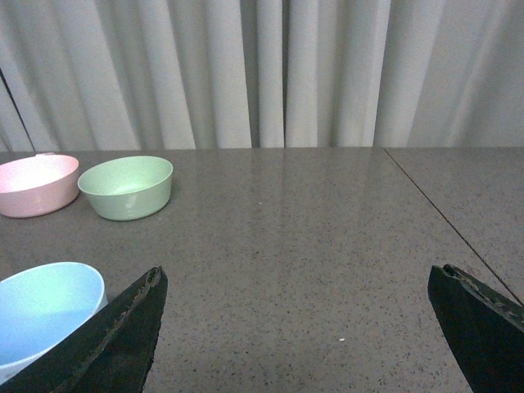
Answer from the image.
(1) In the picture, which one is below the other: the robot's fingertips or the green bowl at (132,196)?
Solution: the robot's fingertips
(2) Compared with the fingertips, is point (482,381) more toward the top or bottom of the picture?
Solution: bottom
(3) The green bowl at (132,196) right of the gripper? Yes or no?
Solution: no
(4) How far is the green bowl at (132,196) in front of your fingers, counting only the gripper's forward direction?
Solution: 25.7 centimeters
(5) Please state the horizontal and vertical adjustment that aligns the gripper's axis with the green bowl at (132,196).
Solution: left 16.2 centimeters, then down 11.7 centimeters
